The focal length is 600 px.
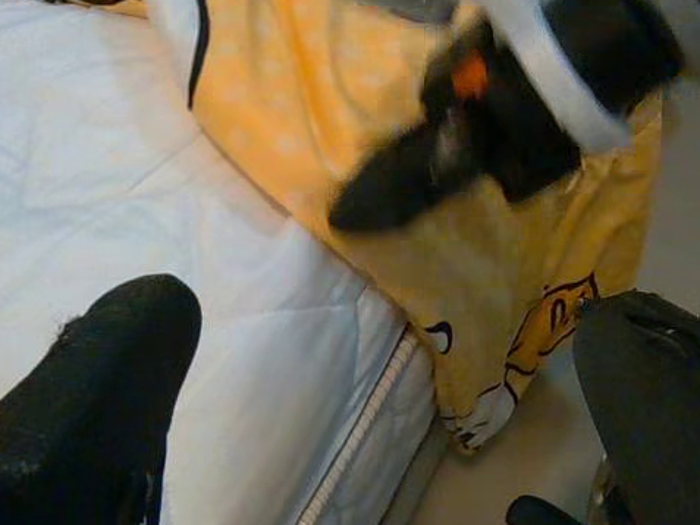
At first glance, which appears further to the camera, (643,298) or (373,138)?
(373,138)

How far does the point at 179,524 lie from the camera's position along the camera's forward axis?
9.79 inches

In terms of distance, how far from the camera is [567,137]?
0.677ft

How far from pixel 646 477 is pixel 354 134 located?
0.23 m

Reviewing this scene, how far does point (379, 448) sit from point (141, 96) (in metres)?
0.26

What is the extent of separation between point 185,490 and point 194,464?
0.44 inches

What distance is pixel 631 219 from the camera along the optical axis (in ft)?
1.97

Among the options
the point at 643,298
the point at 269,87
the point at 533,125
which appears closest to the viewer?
the point at 643,298

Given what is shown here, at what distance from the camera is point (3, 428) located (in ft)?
0.20

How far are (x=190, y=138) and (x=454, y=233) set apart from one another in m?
0.16

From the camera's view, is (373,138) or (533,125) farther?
(373,138)

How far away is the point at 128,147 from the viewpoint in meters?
0.33

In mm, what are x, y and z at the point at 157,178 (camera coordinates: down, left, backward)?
(-45, 103, -317)

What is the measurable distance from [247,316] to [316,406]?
5.8 centimetres

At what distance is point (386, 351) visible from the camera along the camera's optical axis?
346 millimetres

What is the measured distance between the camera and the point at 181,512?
0.819 feet

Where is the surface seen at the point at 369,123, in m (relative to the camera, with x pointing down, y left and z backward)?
(-0.068, -0.009, -0.295)

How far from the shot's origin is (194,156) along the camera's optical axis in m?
0.32

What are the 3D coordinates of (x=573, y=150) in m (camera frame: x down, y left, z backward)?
(-0.040, -0.079, -0.213)

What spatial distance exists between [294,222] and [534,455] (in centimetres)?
66.4

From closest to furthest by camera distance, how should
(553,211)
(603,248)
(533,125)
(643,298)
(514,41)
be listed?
(643,298)
(514,41)
(533,125)
(553,211)
(603,248)

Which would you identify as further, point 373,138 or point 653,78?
point 373,138

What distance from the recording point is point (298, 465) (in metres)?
0.29
